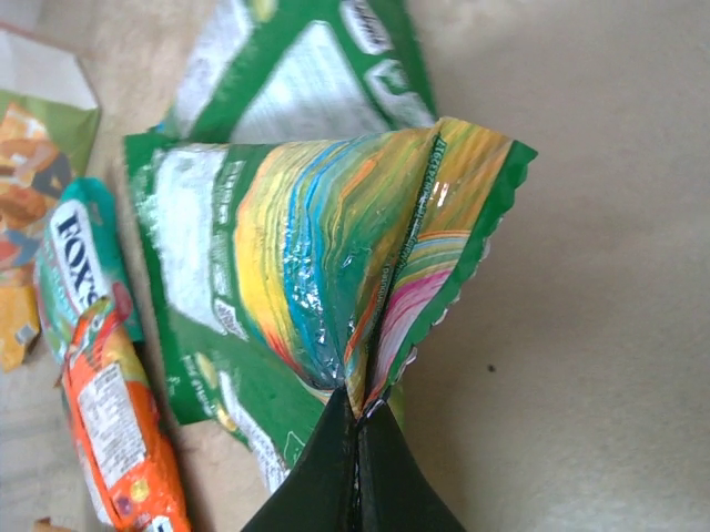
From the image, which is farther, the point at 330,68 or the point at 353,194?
the point at 330,68

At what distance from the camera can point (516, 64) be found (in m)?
0.12

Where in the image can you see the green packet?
(322, 266)

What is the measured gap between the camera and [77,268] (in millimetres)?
295

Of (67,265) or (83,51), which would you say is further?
(83,51)

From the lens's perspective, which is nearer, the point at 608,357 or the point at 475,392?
the point at 608,357

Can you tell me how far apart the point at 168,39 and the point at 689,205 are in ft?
0.96

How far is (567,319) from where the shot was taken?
109mm

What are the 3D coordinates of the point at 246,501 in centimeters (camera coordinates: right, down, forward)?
(-4.9, 11.1, 20.3)

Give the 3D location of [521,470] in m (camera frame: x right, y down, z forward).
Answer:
(0.045, 0.055, 0.116)

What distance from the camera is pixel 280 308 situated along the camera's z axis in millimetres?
101

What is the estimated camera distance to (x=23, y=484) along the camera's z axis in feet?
1.69

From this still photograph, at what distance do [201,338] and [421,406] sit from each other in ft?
0.26

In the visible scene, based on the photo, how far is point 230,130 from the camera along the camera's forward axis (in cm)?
16.4

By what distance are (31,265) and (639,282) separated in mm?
475

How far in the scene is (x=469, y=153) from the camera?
7.7 centimetres

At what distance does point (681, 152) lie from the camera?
9.4 cm

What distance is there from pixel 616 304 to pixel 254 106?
12.7 centimetres
